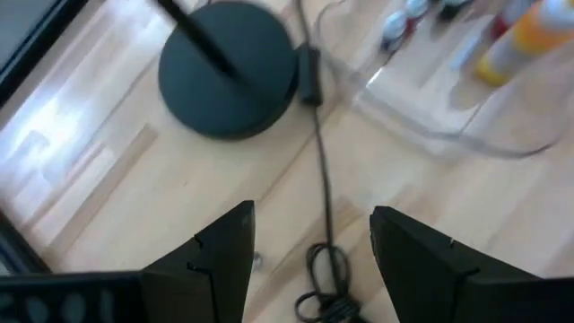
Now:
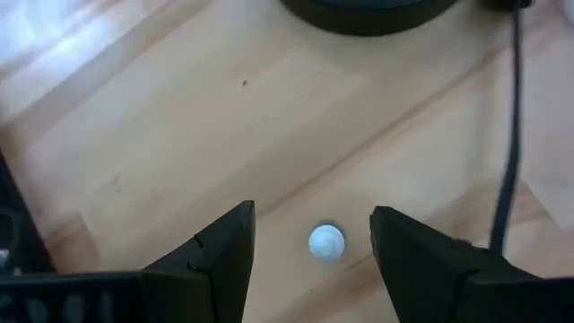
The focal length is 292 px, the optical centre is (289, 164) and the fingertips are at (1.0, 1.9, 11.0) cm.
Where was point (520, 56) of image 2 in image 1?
[321, 137]
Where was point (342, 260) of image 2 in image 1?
[264, 272]
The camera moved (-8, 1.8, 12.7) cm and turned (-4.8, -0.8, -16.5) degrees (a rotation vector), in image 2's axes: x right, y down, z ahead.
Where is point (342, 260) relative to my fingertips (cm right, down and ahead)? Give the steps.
Match in image 1: (264, 272)
Lens distortion: small
With the camera's turn undone = (264, 272) rotated by (4.8, 0.8, 16.5) degrees = (243, 235)
Parallax in x = 243 - 342 = -99 px
Pixels from centre = 243 - 289 = -46 px
Depth = (focal length * move right - pixels from centre * move ahead) / parallax = (292 * (-8) - (-46) * 12.7) / (-99) = (-2336 - (-584.2)) / (-99) = -1751.8 / (-99) = 17.7 cm
Right of the camera = (x - centre x) * depth / focal length = (342 - 289) * 17.7 / 292 = 3.2 cm
Down from the camera = (y - centre y) * depth / focal length = (260 - 164) * 17.7 / 292 = 5.8 cm
Offset = (right, down, depth) - fingertips = (3.2, 5.8, 17.7) - (1.0, 1.9, 11.0) = (2.2, 3.9, 6.7) cm
Between the fingers? no
